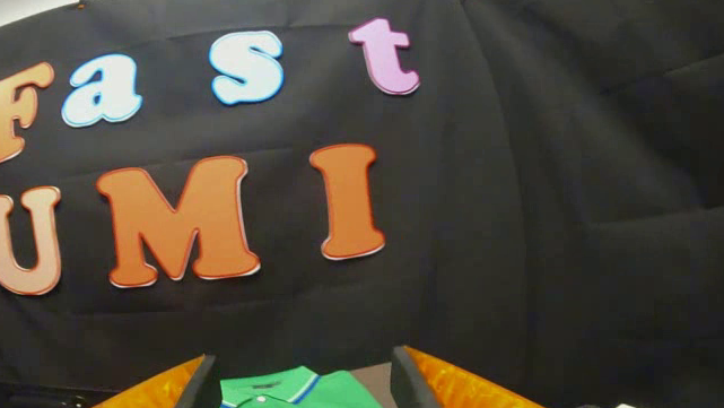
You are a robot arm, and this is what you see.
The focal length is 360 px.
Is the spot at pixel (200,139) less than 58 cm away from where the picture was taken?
no

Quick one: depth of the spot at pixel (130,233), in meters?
0.759 m

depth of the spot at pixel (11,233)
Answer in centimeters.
64.1 cm

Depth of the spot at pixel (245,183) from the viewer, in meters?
0.861 m

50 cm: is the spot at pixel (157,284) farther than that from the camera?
yes

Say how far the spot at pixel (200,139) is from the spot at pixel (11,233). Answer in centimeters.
64.8 cm

